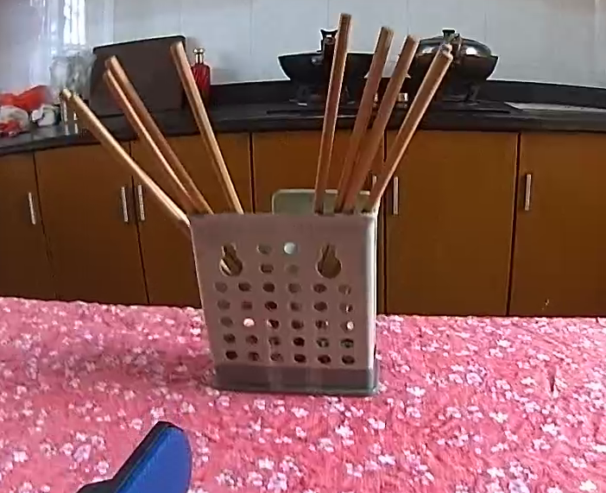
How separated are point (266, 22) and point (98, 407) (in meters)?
1.861

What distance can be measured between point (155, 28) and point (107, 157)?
75.5 cm

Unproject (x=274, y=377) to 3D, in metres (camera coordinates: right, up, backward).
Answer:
(-0.025, -0.102, -0.412)

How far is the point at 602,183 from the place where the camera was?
1.415m

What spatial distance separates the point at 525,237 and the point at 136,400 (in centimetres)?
136.4

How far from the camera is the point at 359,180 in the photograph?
0.344m

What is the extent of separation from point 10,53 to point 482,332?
2.518m

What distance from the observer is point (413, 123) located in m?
0.312

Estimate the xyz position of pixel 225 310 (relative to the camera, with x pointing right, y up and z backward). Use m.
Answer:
(-0.059, -0.047, -0.400)

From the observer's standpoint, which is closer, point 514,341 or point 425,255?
point 514,341

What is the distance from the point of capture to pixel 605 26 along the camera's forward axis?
5.831 feet

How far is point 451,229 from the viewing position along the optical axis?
152.6cm

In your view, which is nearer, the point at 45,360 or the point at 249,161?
the point at 45,360

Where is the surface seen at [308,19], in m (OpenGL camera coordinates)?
(-0.008, 0.879, -1.948)

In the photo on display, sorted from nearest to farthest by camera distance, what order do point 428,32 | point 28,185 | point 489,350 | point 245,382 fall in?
point 245,382 < point 489,350 < point 28,185 < point 428,32

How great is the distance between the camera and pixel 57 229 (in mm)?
1696

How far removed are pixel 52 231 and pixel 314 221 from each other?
5.269ft

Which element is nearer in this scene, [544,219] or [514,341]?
[514,341]

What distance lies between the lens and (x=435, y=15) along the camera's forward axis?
1877 mm

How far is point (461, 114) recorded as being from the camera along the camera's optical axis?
1.426 m

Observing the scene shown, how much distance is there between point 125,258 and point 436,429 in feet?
4.935

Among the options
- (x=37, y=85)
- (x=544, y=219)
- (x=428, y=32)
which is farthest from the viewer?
(x=37, y=85)

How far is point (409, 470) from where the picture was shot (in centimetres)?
31.3
